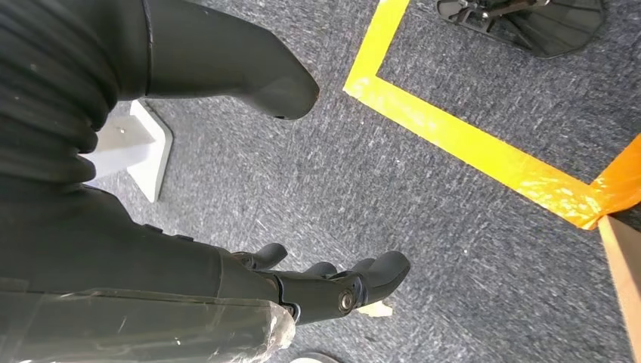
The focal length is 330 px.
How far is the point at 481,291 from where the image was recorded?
52.1 cm

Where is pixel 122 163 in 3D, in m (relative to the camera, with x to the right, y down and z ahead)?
(-0.620, -0.069, 1.015)

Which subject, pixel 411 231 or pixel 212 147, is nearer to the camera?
pixel 411 231

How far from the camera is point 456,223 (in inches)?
20.94

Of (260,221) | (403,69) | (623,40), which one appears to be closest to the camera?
(623,40)

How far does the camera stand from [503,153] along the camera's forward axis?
18.80 inches

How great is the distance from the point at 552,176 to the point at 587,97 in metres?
0.108

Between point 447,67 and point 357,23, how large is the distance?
193 mm

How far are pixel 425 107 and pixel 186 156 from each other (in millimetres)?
747

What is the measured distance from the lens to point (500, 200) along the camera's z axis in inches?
19.23

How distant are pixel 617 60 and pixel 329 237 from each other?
0.527 metres

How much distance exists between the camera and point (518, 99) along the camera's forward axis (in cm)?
45.7

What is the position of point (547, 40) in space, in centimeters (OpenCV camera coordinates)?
(29.7, -18.9, 41.9)

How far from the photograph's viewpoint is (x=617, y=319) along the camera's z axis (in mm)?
424

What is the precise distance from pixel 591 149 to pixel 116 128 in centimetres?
116.6

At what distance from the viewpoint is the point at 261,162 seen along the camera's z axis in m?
0.796

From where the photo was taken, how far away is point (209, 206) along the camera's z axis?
37.69 inches

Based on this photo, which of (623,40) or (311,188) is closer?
(623,40)

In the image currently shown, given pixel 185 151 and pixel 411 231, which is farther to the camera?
pixel 185 151

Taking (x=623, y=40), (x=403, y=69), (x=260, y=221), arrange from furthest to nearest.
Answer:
1. (x=260, y=221)
2. (x=403, y=69)
3. (x=623, y=40)

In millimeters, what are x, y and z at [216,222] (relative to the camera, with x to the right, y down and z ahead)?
(-299, 107, 945)

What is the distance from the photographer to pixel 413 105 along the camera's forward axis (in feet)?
1.810

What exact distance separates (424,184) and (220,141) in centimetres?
57.0
